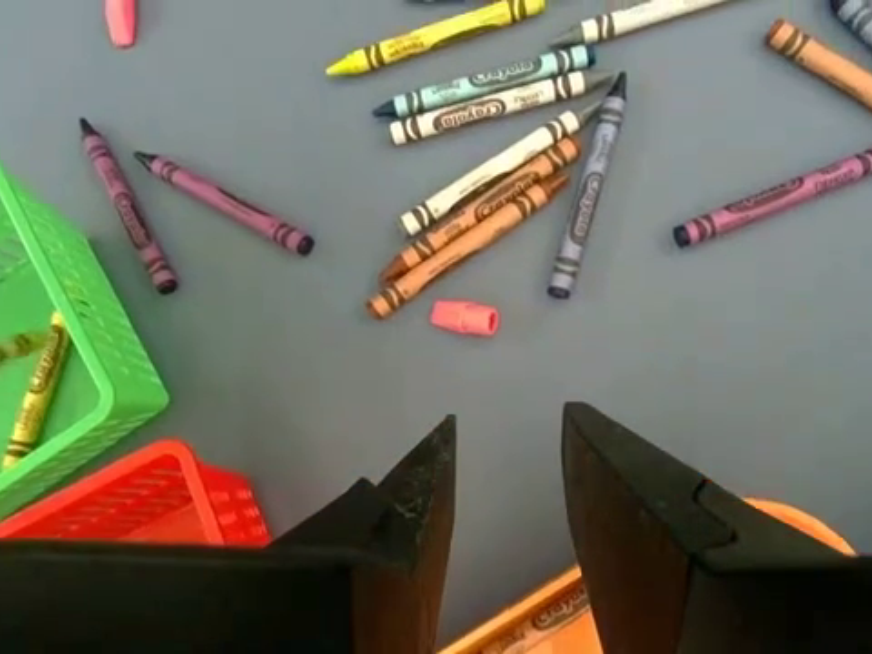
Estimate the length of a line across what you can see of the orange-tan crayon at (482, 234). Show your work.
Actual span ≈ 9.1 cm
Opposite edges: (370, 312), (566, 177)
Apparent span = √((566 − 370)² + (312 − 177)²) = 238 px
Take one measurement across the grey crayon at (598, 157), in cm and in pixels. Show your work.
Actual span ≈ 9.1 cm
Opposite edges: (557, 298), (623, 73)
Apparent span = √((623 − 557)² + (298 − 73)²) = 234 px
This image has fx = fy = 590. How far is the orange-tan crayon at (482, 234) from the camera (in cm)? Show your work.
Depth = focal length × actual span ÷ apparent span = 590 × 9.1 ÷ 238 = 22.6 cm
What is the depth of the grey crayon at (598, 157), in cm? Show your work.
Depth = focal length × actual span ÷ apparent span = 590 × 9.1 ÷ 234 = 22.9 cm
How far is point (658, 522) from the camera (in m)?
0.066
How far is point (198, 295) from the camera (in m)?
0.241
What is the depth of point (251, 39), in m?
0.256
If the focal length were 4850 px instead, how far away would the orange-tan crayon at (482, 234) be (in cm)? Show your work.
Depth = focal length × actual span ÷ apparent span = 4850 × 9.1 ÷ 238 = 185.4 cm
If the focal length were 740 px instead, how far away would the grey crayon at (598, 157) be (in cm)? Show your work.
Depth = focal length × actual span ÷ apparent span = 740 × 9.1 ÷ 234 = 28.8 cm
